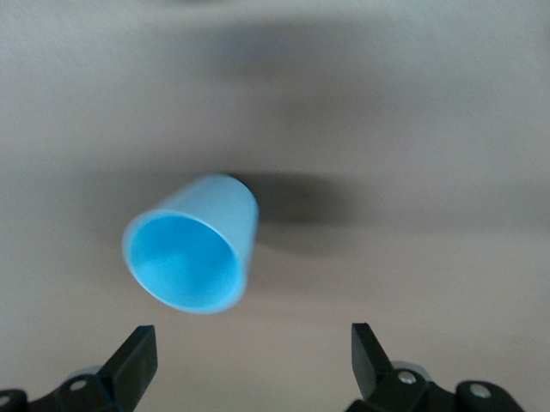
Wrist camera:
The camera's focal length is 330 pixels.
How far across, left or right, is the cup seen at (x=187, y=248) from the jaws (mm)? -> About 58 millimeters left, I think.
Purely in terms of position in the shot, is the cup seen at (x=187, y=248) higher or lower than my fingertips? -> The cup seen at (x=187, y=248) is higher in the shot.
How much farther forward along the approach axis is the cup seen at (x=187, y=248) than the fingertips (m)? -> Roughly 0.098 meters.
